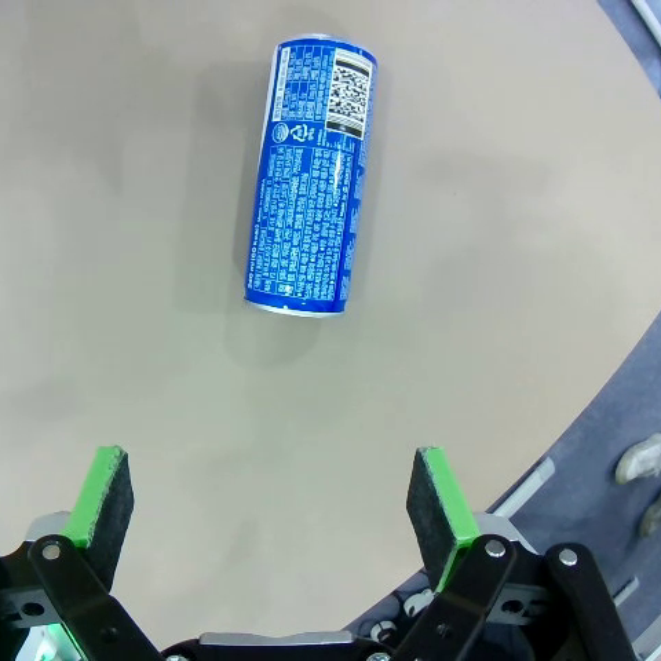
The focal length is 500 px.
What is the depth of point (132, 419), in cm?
28.9
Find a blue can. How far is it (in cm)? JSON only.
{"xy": [321, 88], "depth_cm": 20.8}
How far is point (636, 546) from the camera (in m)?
1.527
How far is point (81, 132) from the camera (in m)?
0.248
